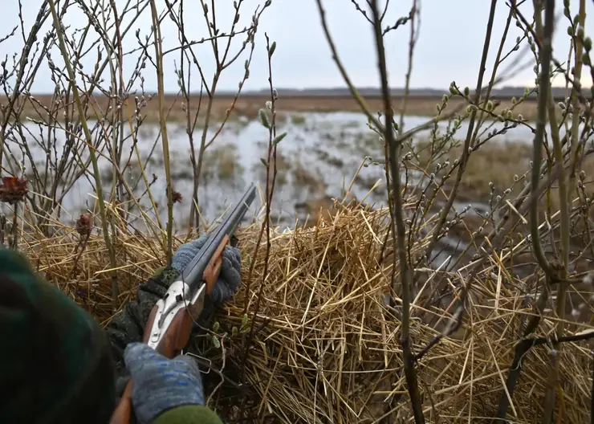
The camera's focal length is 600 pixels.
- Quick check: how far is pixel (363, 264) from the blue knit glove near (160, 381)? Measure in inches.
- 12.8 inches
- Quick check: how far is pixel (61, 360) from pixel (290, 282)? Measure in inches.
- 12.7 inches
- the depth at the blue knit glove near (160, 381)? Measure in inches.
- 30.5 inches
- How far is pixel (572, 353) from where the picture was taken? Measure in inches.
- 32.0 inches
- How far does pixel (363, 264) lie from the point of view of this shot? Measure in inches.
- 34.5 inches
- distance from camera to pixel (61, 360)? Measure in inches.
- 29.1 inches
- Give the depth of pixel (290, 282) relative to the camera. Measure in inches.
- 34.5 inches
